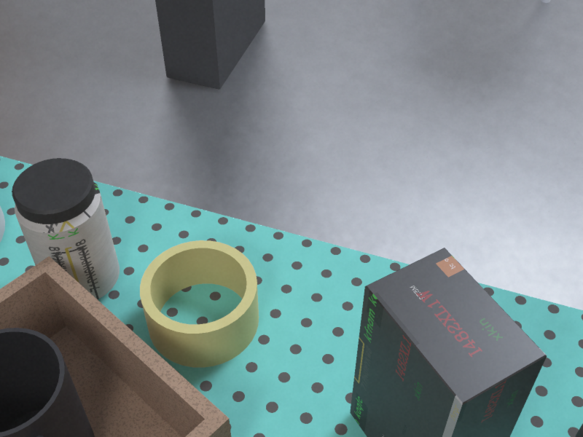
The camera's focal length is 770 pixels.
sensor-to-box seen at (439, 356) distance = 43.1cm
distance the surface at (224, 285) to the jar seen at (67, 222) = 15.1cm
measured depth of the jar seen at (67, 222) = 57.7cm
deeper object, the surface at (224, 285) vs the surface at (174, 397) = The surface at (224, 285)
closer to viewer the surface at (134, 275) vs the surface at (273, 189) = The surface at (134, 275)
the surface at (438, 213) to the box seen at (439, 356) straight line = 122.3cm
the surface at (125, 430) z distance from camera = 57.0cm
